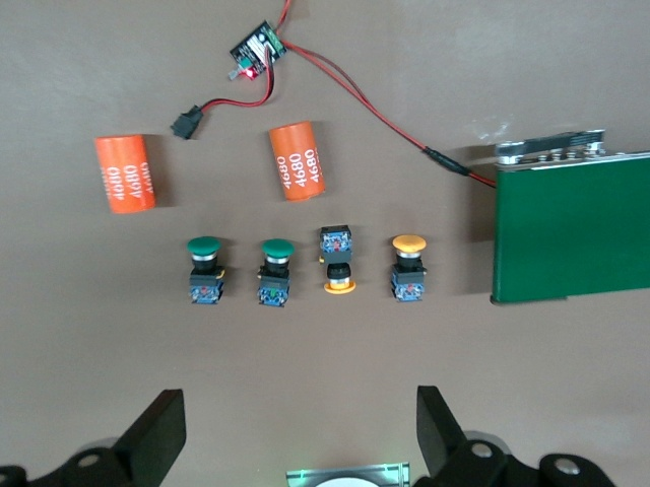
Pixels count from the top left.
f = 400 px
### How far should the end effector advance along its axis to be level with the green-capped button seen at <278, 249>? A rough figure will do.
approx. 30 centimeters

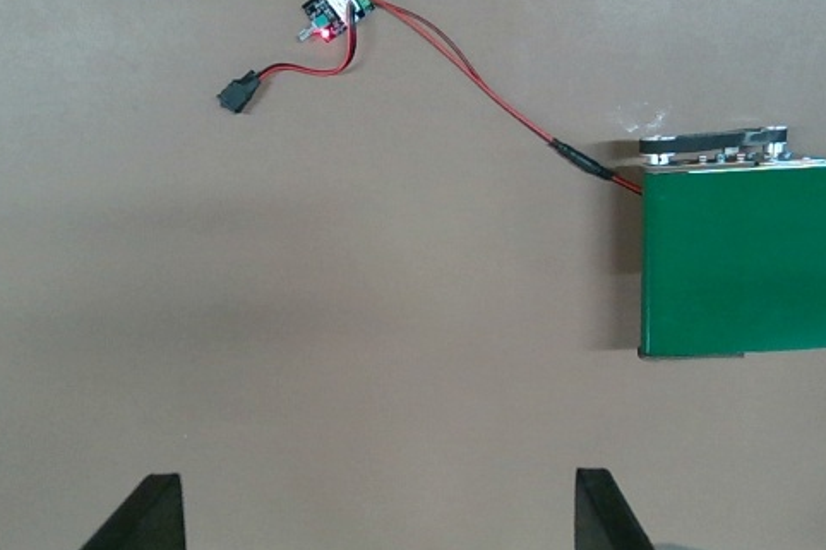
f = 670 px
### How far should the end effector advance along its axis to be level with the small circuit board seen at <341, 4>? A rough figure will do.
approx. 39 centimeters

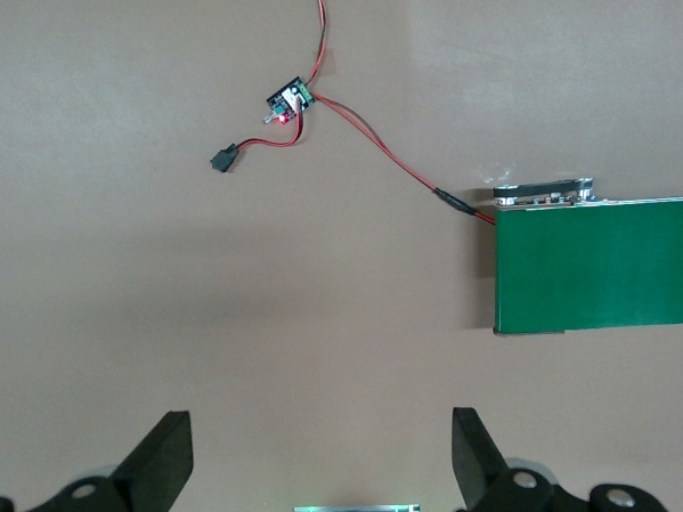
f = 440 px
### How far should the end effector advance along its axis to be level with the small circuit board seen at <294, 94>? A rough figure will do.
approx. 38 centimeters

